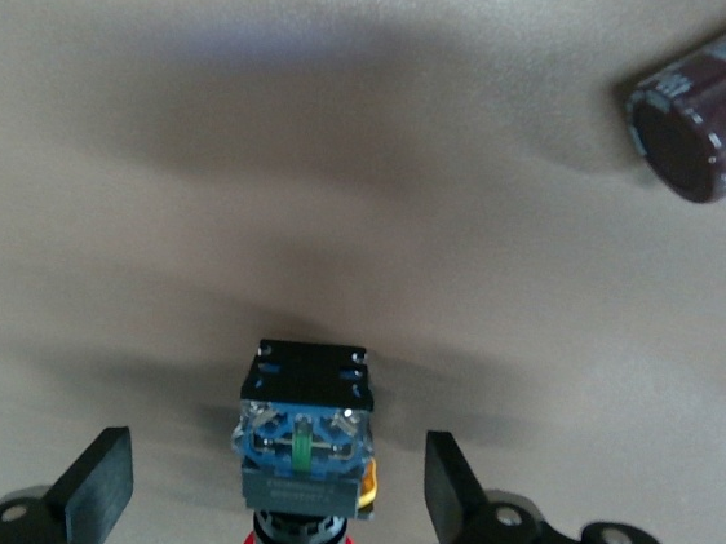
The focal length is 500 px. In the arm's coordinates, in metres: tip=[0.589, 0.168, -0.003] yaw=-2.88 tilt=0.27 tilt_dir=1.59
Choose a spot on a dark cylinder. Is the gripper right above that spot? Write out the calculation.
Dark cylinder: pixel (676, 109)
Going straight down, the gripper lands at: (283, 441)
Error right in the picture ≈ 0.085 m
Error up in the picture ≈ 0.106 m
Picture right, in the arm's axes = (cos(yaw), sin(yaw)) = (cos(-2.88), sin(-2.88)) = (-0.966, -0.259)
Picture up, in the arm's axes = (-sin(yaw), cos(yaw)) = (0.259, -0.966)
Move = error right × picture right + error up × picture up = 0.085 × (-0.966, -0.259) + 0.106 × (0.259, -0.966) = (-0.055, -0.124) m
New position = tip + move = (0.589, 0.168) + (-0.055, -0.124) = (0.534, 0.044) m
Length of the move = √((-0.055)² + (-0.124)²) = 0.136 m
Lined up (within 0.02 m)? 0.136 ≥ 0.02, so no
